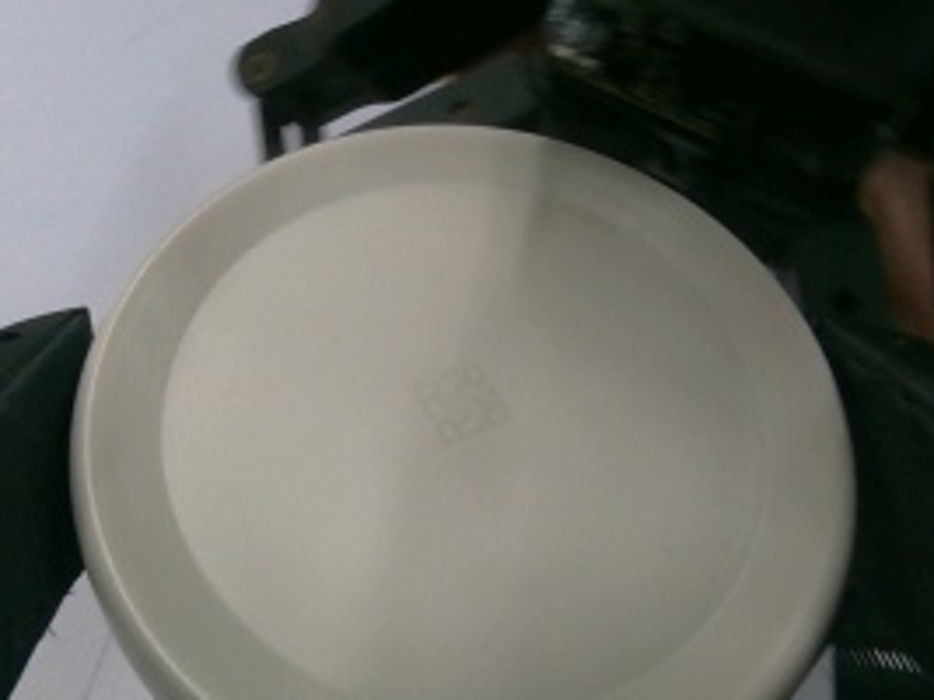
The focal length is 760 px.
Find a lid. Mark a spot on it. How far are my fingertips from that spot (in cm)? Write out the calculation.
Where the fingertips would meet: at (432, 387), depth: about 10.8 cm
Lid: at (463, 463), depth: about 7.9 cm
Ahead = object depth - fingertip depth = 7.9 - 10.8 = -2.9 cm
Right of the fingertips: about 0.2 cm
Down from the fingertips: about 0.9 cm
Distance = sqrt(ahead^2 + right^2 + down^2) = sqrt((-2.9)^2 + 0.2^2 + 0.9^2) = 3.0 cm
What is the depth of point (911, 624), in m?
0.08
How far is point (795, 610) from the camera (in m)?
0.07
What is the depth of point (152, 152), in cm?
29.6
